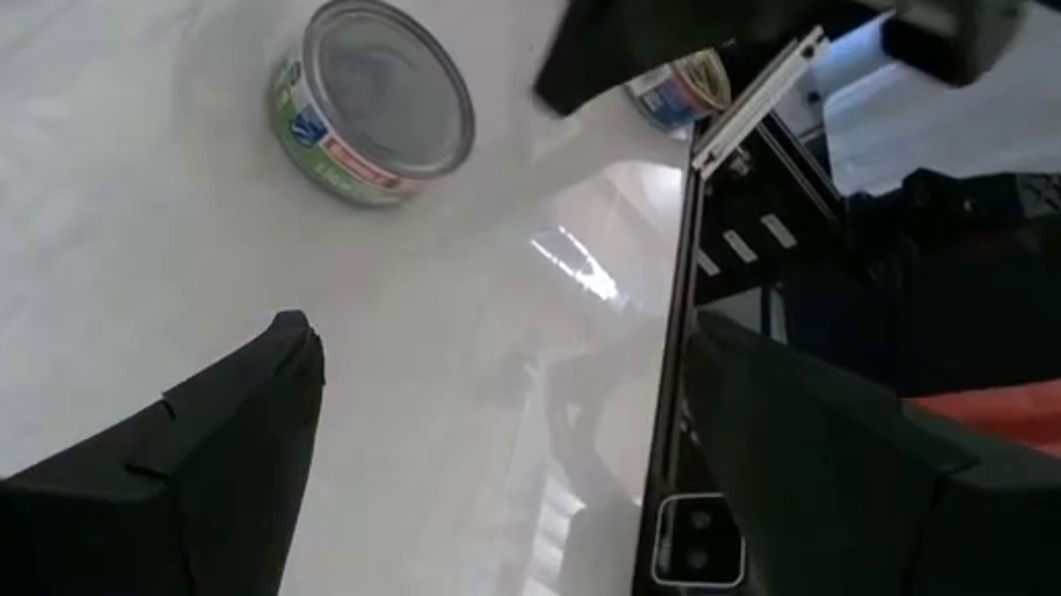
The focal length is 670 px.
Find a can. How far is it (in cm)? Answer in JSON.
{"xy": [372, 114], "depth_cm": 26.4}
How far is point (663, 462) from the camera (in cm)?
34.8
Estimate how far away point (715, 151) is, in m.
0.531
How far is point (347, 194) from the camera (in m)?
0.274
